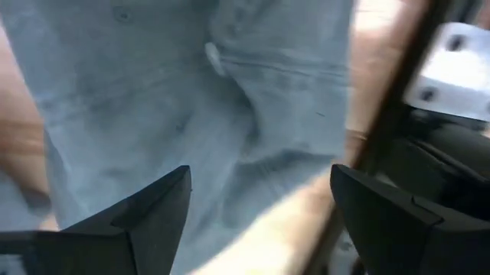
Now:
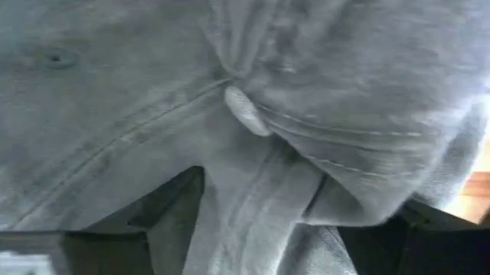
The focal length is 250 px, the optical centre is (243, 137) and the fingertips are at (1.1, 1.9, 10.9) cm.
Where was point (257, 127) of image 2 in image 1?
[218, 67]
